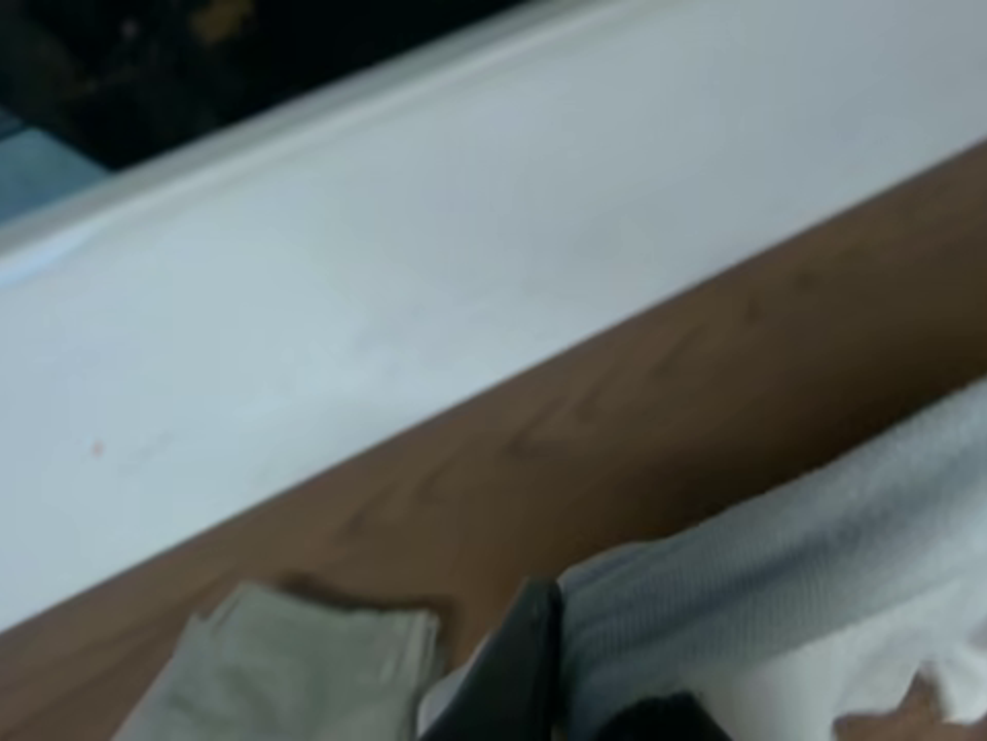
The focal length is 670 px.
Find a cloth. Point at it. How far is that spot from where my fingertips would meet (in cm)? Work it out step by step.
Where the fingertips would meet: at (564, 607), depth: about 9.5 cm
Cloth: at (290, 669), depth: about 52.6 cm
Forward = object depth - fingertip depth = 52.6 - 9.5 = 43.1 cm
Right of the fingertips: about -22.1 cm
Down from the fingertips: about 20.3 cm
Distance = sqrt(forward^2 + right^2 + down^2) = sqrt(43.1^2 + (-22.1)^2 + 20.3^2) = 52.5 cm
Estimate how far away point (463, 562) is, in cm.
68.1
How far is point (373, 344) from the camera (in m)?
0.73
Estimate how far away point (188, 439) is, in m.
0.70
